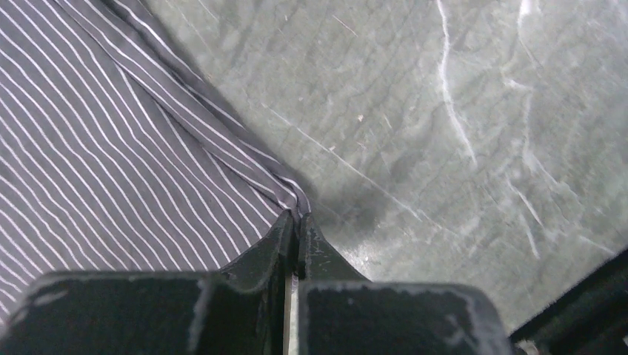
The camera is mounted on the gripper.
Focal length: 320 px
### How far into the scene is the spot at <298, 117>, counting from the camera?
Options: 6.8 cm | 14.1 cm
14.1 cm

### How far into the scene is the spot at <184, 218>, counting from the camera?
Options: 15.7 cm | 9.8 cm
15.7 cm

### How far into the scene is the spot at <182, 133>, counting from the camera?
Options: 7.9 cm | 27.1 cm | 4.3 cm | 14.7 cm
14.7 cm

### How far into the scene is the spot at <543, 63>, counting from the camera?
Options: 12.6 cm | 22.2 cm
12.6 cm

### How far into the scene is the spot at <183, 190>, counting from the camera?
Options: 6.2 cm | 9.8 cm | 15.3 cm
15.3 cm

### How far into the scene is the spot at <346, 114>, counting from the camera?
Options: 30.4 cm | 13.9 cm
13.9 cm

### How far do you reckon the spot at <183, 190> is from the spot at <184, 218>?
1.5 cm.

